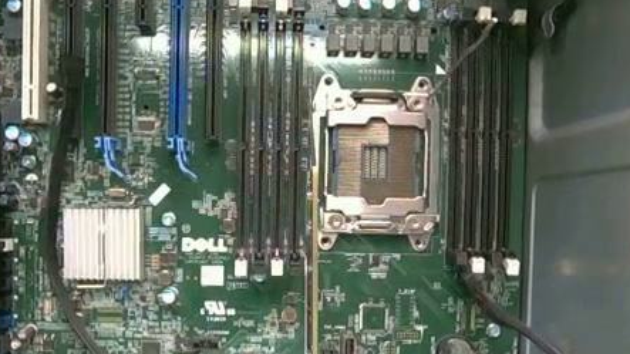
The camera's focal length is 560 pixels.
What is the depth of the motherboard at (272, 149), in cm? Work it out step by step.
Physical size: about 30.7 cm
Edges: (3, 149), (522, 149)
Size in the image = 522 - 3 = 519 px
Distance = focal length * physical size / size in the image = 560 * 30.7 / 519 = 33.1 cm
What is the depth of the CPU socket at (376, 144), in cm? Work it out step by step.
Physical size: about 8.5 cm
Edges: (376, 90), (376, 233)
Size in the image = 233 - 90 = 143 px
Distance = focal length * physical size / size in the image = 560 * 8.5 / 143 = 33.3 cm
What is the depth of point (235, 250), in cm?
33.4
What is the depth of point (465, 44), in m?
0.33
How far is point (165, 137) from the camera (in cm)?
33.1
